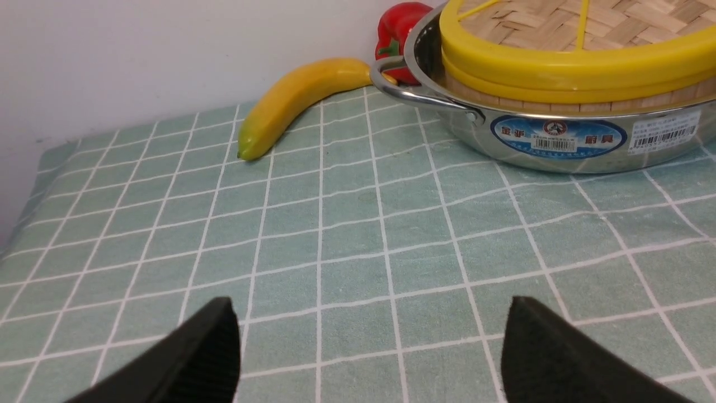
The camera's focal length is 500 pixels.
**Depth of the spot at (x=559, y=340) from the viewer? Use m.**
0.093 metres

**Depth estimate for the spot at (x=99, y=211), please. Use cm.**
44.3 centimetres

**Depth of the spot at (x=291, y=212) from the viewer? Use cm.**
39.0 centimetres

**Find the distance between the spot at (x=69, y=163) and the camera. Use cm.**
52.5 centimetres

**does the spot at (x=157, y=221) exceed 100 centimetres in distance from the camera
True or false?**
false

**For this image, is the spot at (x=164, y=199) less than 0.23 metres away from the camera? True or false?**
false

